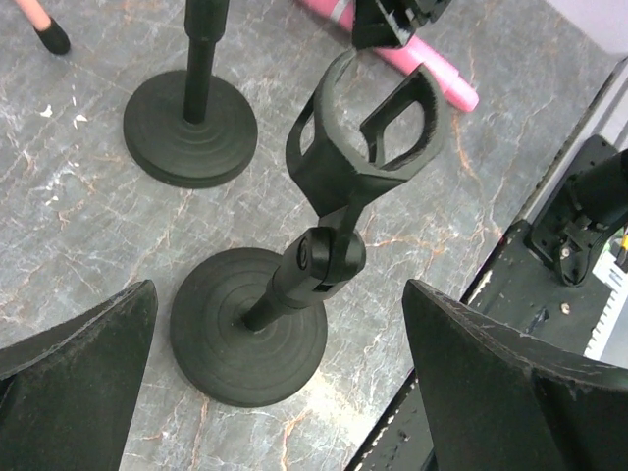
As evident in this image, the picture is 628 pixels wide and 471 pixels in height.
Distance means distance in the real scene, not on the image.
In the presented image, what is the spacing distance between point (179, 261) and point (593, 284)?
1.289 ft

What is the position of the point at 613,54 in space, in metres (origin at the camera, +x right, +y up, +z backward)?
(0.425, 0.258, -0.629)

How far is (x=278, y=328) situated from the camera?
0.981 ft

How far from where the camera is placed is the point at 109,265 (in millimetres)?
294

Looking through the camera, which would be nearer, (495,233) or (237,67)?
(237,67)

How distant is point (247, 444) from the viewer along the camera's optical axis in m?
0.28

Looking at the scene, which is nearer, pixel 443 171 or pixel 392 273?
pixel 392 273

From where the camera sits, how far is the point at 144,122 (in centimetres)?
32.4

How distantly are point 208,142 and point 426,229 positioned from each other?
0.21m

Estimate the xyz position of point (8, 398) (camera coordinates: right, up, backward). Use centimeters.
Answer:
(-5.0, -2.7, -6.5)

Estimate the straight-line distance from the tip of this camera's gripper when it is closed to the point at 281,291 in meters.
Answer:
0.03

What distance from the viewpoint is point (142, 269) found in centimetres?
30.0

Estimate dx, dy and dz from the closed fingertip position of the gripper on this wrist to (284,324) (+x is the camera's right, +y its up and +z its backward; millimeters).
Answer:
(-10, -44, -153)

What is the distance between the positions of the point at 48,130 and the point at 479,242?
1.253 ft

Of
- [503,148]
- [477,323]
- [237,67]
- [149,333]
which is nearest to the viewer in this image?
[477,323]

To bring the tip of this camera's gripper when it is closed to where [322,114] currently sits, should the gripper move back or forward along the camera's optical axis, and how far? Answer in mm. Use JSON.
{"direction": "back", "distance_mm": 37}

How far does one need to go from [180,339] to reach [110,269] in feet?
0.24

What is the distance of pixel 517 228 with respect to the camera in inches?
16.90

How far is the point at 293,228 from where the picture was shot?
351mm

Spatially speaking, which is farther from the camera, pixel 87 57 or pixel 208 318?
pixel 87 57

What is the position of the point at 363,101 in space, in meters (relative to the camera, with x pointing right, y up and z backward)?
(0.048, 0.133, -0.426)

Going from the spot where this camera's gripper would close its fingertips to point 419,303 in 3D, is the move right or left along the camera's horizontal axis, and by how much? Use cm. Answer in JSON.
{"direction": "right", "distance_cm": 4.4}

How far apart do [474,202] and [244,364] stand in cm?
27.4

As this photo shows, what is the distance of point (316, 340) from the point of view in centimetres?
31.0

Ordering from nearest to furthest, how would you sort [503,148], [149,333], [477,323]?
[477,323], [149,333], [503,148]

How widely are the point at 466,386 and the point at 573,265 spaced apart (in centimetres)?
38.5

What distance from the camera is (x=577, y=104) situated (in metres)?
0.53
